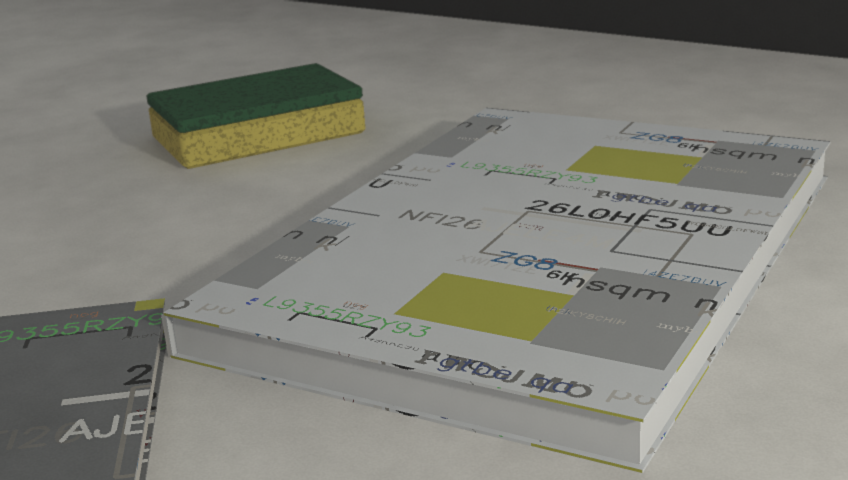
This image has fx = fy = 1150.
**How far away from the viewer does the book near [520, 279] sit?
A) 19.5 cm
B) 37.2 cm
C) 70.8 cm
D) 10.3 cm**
B) 37.2 cm

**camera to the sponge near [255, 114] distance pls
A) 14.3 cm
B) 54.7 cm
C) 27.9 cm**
B) 54.7 cm

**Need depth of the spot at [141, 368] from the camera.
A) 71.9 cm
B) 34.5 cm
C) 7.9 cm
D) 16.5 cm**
B) 34.5 cm

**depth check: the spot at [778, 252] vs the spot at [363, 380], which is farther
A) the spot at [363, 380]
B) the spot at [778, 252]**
B) the spot at [778, 252]

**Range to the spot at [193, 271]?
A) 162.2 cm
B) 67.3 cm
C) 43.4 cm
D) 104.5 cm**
C) 43.4 cm

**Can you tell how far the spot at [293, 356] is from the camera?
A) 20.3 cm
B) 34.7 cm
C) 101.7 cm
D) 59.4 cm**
B) 34.7 cm

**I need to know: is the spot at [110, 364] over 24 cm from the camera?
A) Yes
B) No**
A) Yes

